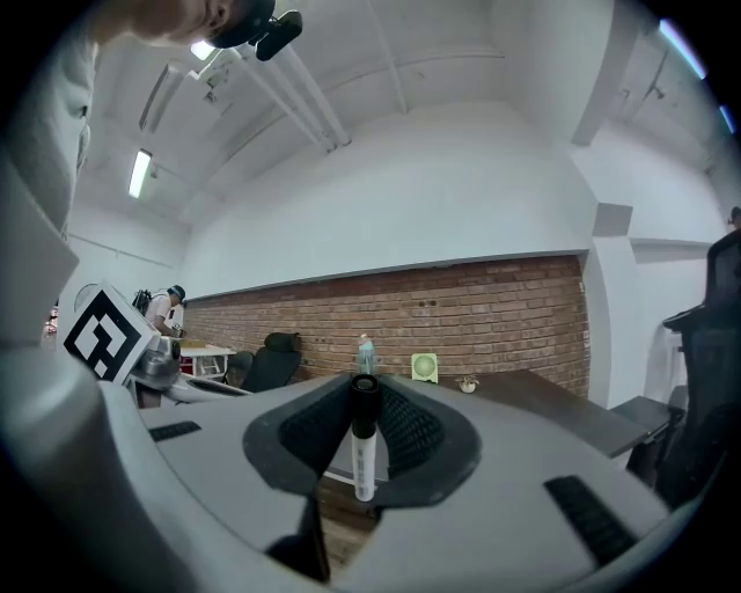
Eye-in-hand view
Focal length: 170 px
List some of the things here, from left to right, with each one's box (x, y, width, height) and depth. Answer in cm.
- black office chair: [221, 351, 34, 37]; 153.9 cm
- black office chair: [242, 332, 59, 61]; 115.8 cm
- blue plastic bottle: [358, 334, 18, 40]; 93.7 cm
- green square fan: [411, 353, 28, 30]; 87.1 cm
- small potted plant: [457, 375, 22, 19]; 65.5 cm

